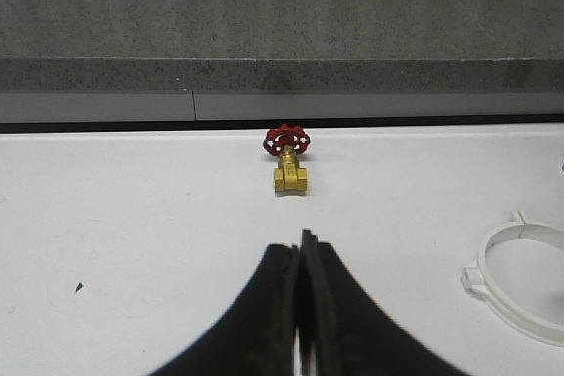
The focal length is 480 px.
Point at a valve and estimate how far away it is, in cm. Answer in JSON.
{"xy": [287, 141], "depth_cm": 53.5}
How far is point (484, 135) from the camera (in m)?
0.608
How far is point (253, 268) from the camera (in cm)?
43.2
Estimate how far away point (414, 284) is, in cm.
42.7
